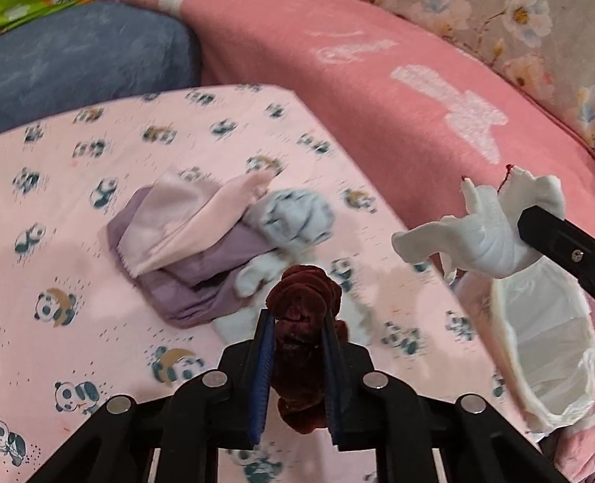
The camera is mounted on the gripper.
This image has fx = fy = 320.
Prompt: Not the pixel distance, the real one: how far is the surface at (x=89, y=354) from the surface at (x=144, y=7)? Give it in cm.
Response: 73.8 cm

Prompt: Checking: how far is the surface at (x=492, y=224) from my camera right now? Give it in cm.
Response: 13.0 cm

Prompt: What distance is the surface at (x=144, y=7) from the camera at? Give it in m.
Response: 0.524 m

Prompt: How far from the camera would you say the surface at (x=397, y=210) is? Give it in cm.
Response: 47.1 cm

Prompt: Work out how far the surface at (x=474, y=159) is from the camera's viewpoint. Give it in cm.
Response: 37.8 cm

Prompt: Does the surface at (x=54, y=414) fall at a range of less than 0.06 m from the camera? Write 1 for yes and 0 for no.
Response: 0

